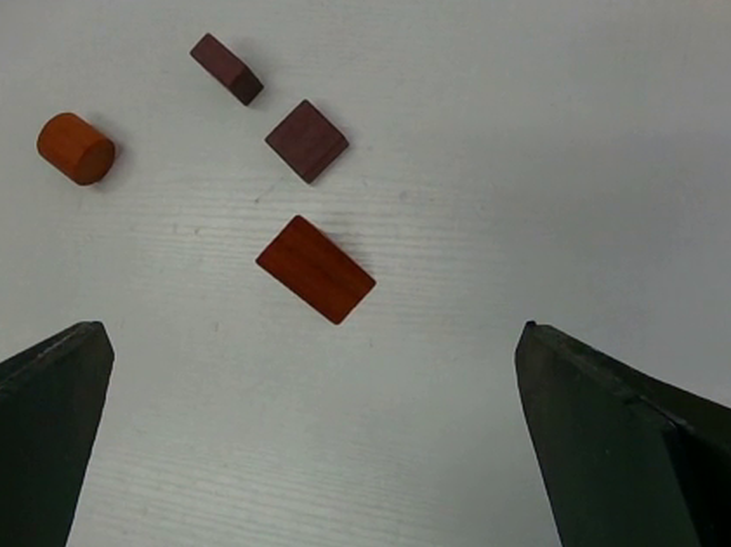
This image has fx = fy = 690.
Q1. Drawing a vertical line through the reddish wedge, how many of the orange-red cylinder at [75, 148] and the reddish wedge lie strictly to its left in the picture: one or none?
A1. One

Q2. If this photo were flipped vertically, which side of the orange-red cylinder at [75, 148] would the reddish wedge appear on, left or right?
A2. Right

Q3. If the picture were mirrored top-to-bottom, would the dark cube at [306, 141] then sit nearer the bottom edge than the reddish wedge?
A3. Yes

Q4. If someone viewed this photo upside down, would the small dark block at [226, 66] look higher than the reddish wedge to them?
A4. No

